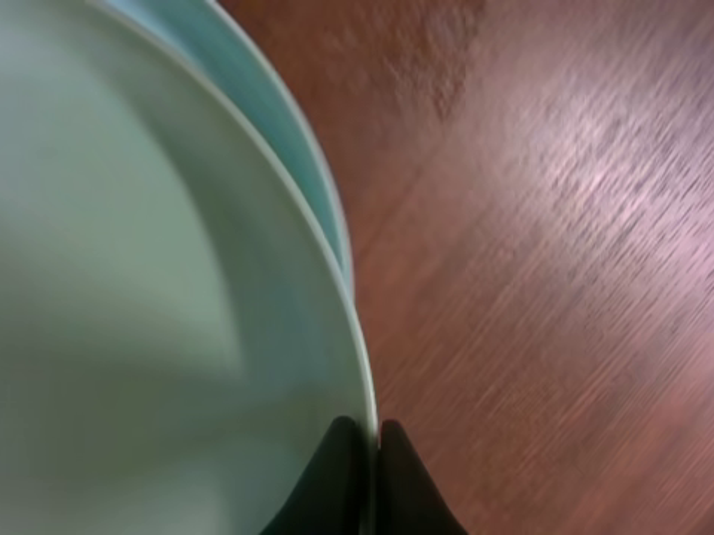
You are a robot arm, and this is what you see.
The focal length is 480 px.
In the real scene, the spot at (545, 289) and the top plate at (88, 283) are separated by 137 millimetres, point to point.
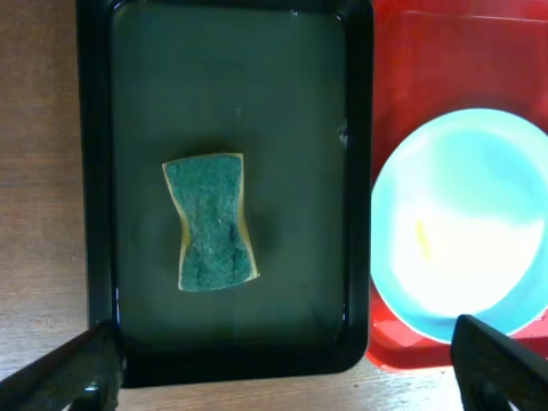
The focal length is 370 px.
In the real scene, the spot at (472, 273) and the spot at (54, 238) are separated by 329 millimetres, point to point.
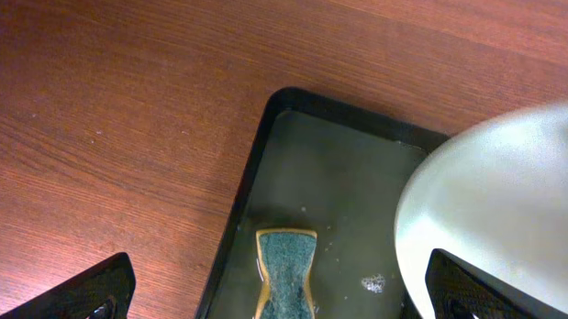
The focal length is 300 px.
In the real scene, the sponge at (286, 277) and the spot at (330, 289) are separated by 53 millimetres, point to point.
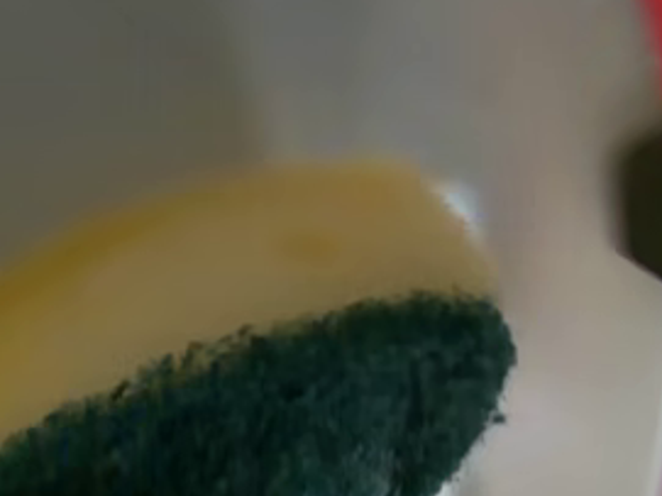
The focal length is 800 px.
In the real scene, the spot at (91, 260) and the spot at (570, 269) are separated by 70 millimetres, point to point.
